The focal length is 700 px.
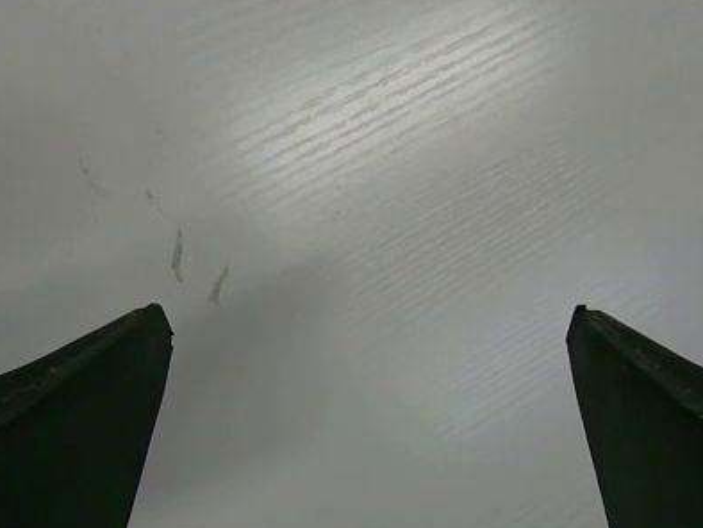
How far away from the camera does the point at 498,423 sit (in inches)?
11.32

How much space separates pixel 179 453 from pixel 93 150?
10.8cm

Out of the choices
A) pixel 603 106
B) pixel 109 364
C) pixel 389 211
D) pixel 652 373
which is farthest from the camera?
pixel 603 106

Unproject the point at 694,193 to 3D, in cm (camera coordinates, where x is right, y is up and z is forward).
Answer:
(15.4, 3.1, 30.1)

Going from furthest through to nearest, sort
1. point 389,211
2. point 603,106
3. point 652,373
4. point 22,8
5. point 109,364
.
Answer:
point 603,106
point 389,211
point 22,8
point 109,364
point 652,373

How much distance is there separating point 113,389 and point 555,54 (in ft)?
0.723

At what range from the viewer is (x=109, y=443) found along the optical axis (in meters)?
0.123

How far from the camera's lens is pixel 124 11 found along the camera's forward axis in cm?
22.7

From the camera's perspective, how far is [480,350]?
28.1 centimetres

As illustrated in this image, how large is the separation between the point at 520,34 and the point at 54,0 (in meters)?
0.166

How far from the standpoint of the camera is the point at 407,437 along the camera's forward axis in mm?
276

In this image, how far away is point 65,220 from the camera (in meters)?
0.231

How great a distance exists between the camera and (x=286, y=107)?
246 millimetres

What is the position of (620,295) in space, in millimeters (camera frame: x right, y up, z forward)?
(117, -14, 297)

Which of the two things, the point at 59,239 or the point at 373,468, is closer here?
the point at 59,239

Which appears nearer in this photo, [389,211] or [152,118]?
[152,118]

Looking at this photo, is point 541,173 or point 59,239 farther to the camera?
point 541,173

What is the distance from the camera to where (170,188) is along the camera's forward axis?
0.783ft

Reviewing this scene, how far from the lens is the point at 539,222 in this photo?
0.281m

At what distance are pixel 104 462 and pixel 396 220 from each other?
0.530ft

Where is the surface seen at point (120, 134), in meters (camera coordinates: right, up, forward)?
(-0.075, 0.043, 0.232)

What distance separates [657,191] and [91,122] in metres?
0.228

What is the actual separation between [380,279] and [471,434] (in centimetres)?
7.7
